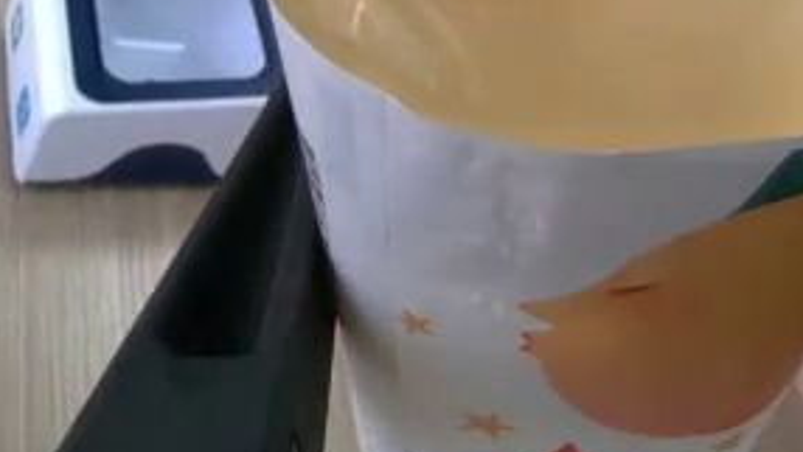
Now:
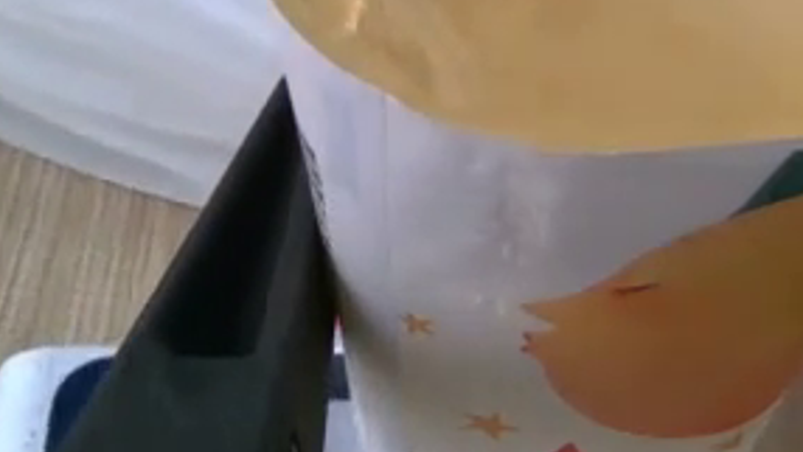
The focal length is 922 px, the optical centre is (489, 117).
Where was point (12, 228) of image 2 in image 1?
out of view
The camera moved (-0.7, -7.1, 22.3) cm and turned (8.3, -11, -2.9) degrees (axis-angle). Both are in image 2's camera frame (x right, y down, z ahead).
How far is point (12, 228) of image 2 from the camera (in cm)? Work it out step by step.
Same point in image 1: out of view, so can't triangulate
Depth ≈ 27.6 cm
